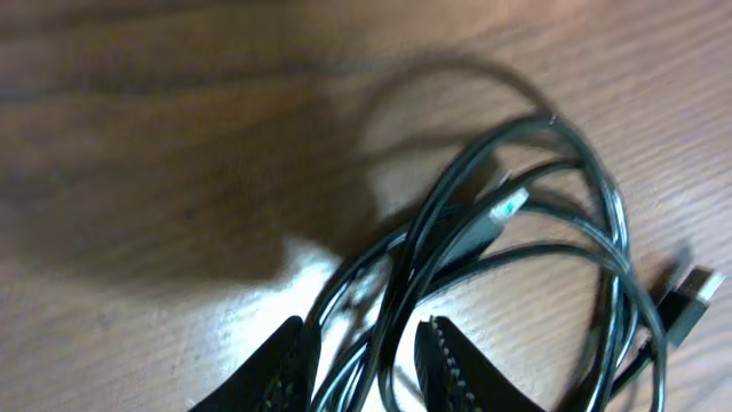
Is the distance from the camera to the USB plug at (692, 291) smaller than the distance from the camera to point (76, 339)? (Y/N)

N.

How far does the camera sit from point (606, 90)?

12.1 cm.

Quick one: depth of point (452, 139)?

11.2 cm.

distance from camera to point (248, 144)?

9.9 cm.

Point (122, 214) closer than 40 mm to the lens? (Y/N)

N.

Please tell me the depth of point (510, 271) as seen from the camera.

13.0 cm.

